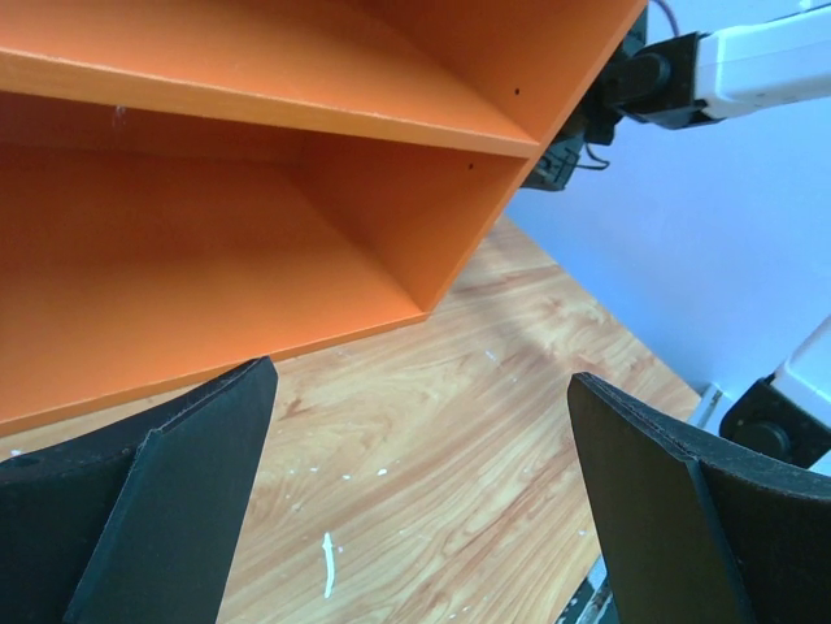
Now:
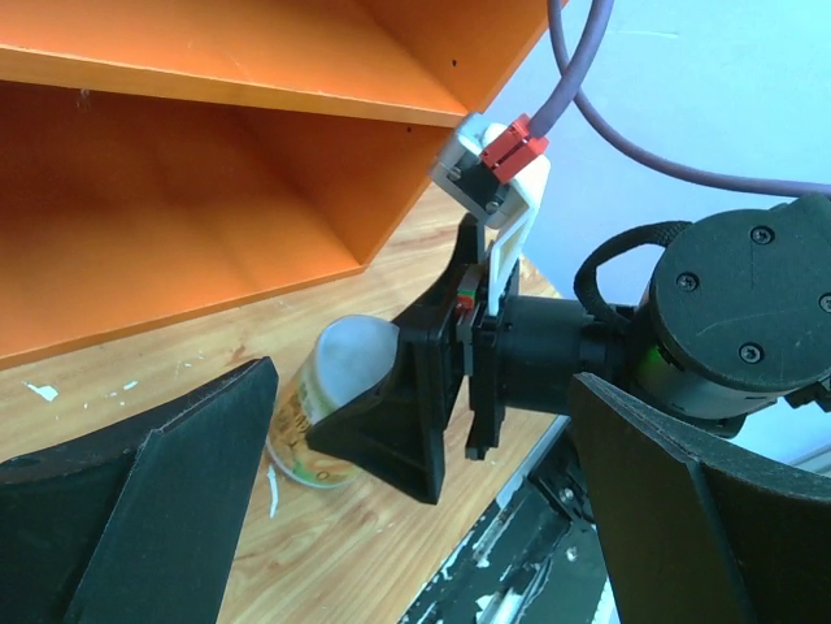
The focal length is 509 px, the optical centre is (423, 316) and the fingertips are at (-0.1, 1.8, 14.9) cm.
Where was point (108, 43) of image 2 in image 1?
[148, 60]
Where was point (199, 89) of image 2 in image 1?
[248, 109]
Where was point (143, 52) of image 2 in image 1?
[186, 70]
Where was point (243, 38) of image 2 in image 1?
[296, 65]
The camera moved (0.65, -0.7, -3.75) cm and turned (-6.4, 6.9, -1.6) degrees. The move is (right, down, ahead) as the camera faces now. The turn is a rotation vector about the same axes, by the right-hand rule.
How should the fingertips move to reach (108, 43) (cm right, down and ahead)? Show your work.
In image 1: (148, 60)
Lens distortion: small
Without the rotation = (148, 60) rotated by (6.4, -6.9, 1.6) degrees = (48, -51)
Parallax in y = -51 - 43 = -94 px
Pixels from centre = -51 - 316 = -367 px
Depth = (focal length * move down - pixels from centre * move ahead) / parallax = (509 * (-0.7) - (-367) * (-3.75)) / (-94) = (-356.3 - 1376.25) / (-94) = -1732.55 / (-94) = 18.4 cm
Right of the camera ≈ -11.5 cm
Down from the camera ≈ -10.0 cm
From the fingertips = (right, down, depth) - fingertips = (-11.5, -10.0, 18.4) - (-0.1, 1.8, 14.9) = (-11.4, -11.8, 3.5) cm
Is that point where the fingertips would close? no
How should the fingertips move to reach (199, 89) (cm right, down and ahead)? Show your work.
In image 1: (248, 109)
Lens distortion: small
Without the rotation = (248, 109) rotated by (6.4, -6.9, 1.6) degrees = (171, 20)
Parallax in y = 20 - 89 = -69 px
Pixels from centre = 20 - 316 = -296 px
Depth = (focal length * move down - pixels from centre * move ahead) / parallax = (509 * (-0.7) - (-296) * (-3.75)) / (-69) = (-356.3 - 1110) / (-69) = -1466.3 / (-69) = 21.3 cm
Right of the camera ≈ -9.5 cm
Down from the camera ≈ -9.6 cm
From the fingertips = (right, down, depth) - fingertips = (-9.5, -9.6, 21.3) - (-0.1, 1.8, 14.9) = (-9.4, -11.4, 6.4) cm
Is that point where the fingertips would close? no
